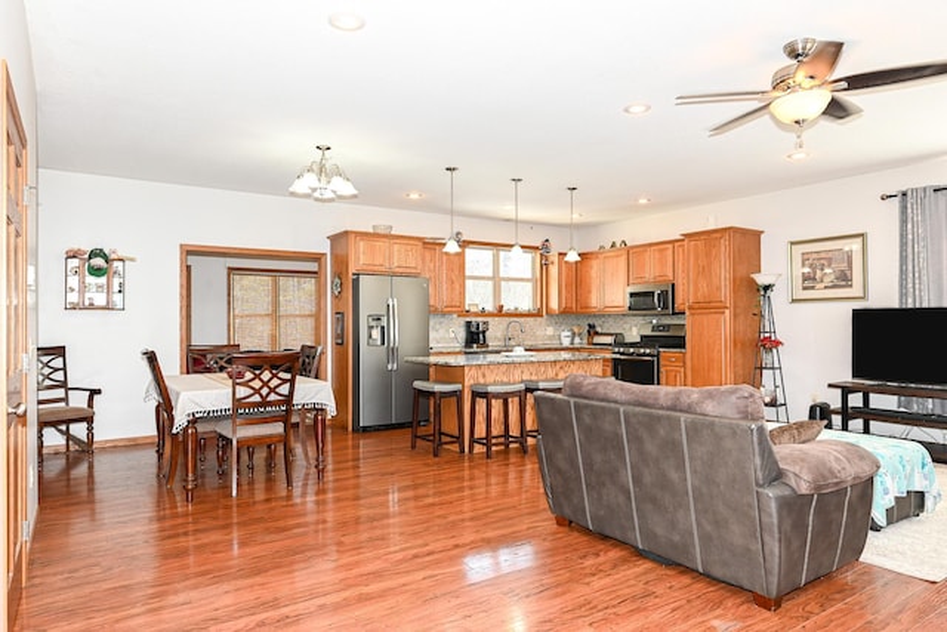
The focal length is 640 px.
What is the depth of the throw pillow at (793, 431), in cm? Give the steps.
Opposite edges: (768, 433), (824, 428)
Real span ≈ 28.5 cm
Span in the image = sqrt((824 - 768)^2 + (433 - 428)^2) = 56 px
Depth = focal length * real span / span in the image = 640 * 28.5 / 56 = 325.7 cm
